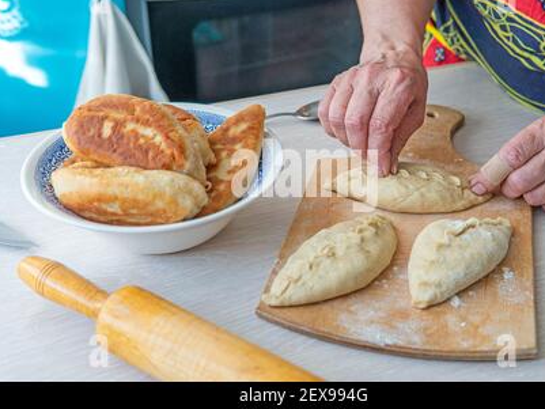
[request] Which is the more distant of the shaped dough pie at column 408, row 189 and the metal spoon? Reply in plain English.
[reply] The metal spoon is more distant.
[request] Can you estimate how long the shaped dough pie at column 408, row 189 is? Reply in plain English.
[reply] It's about 14.8 cm long.
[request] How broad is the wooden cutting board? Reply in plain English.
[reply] My estimate is 20.5 cm.
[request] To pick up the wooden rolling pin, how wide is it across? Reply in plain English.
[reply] That'd be about 5.2 cm.
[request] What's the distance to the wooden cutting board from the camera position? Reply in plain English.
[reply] 89.5 cm or so.
